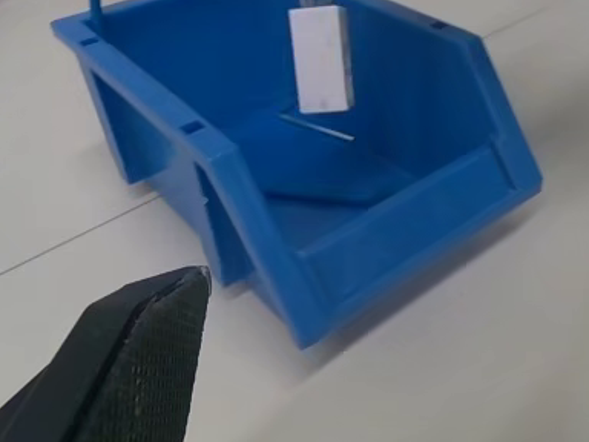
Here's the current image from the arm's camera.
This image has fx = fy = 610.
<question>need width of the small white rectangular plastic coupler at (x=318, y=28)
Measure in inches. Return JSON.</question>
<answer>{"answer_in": 0.8}</answer>
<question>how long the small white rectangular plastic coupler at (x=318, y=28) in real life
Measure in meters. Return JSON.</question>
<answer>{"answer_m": 0.039}</answer>
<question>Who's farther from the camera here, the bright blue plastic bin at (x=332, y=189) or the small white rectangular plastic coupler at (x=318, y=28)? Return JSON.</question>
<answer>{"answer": "bright blue plastic bin"}</answer>
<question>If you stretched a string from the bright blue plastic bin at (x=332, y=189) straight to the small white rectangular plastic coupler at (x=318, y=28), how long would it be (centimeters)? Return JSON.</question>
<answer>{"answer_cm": 9.3}</answer>
